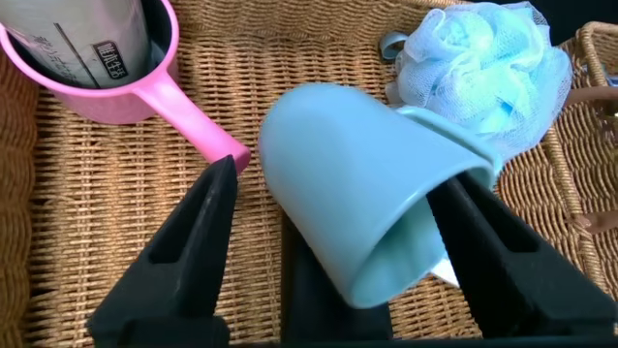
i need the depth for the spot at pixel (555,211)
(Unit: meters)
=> approx. 0.270 meters
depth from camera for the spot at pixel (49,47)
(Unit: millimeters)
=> approx. 142 millimeters
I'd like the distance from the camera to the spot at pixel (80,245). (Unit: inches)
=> approx. 7.6 inches
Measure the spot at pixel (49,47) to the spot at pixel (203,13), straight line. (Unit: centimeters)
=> approx. 11.7 centimeters
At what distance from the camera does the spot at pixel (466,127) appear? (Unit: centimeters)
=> approx. 21.4 centimeters
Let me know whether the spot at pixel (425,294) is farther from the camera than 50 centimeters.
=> no
